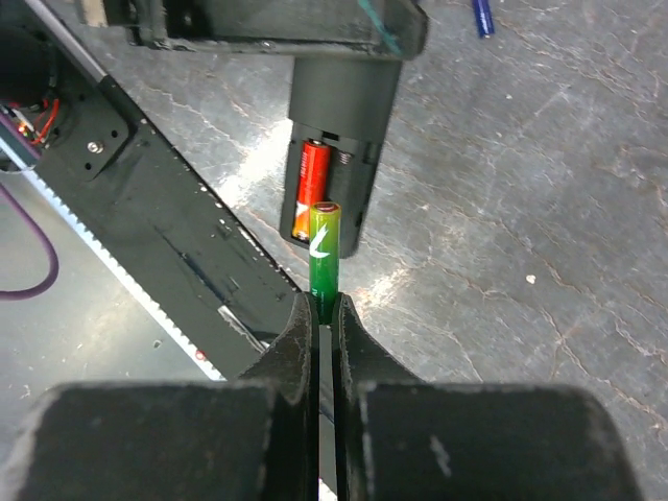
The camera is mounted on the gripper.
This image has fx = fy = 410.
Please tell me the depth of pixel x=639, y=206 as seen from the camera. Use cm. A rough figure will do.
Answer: 29 centimeters
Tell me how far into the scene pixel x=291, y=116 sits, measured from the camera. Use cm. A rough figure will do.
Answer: 16 centimeters
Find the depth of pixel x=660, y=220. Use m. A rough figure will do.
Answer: 0.29 meters
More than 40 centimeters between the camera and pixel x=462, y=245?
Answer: No
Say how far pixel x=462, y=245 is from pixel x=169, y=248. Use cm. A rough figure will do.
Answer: 25 centimeters
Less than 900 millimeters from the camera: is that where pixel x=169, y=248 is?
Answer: Yes
